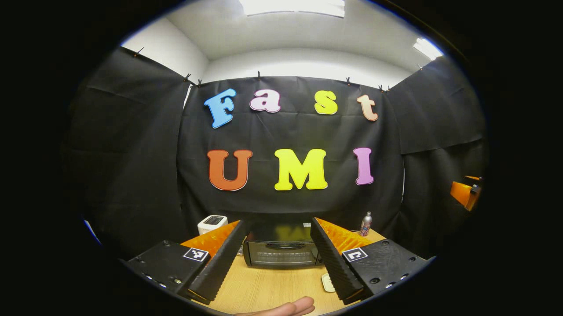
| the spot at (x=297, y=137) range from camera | 90 cm |
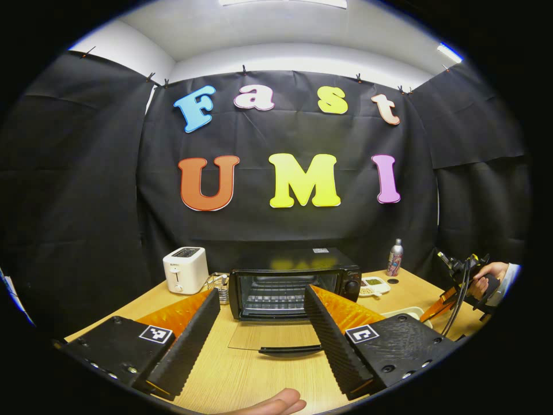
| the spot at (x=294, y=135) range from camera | 86 cm |
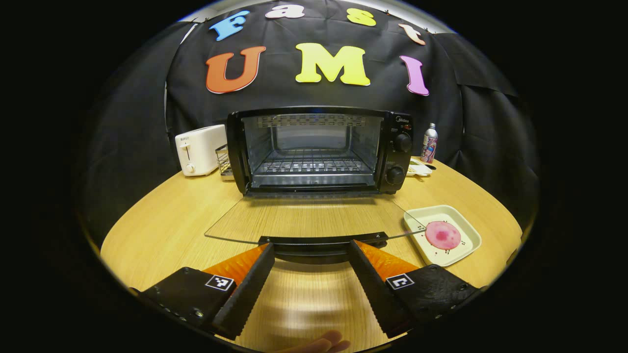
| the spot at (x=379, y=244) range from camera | 15 cm |
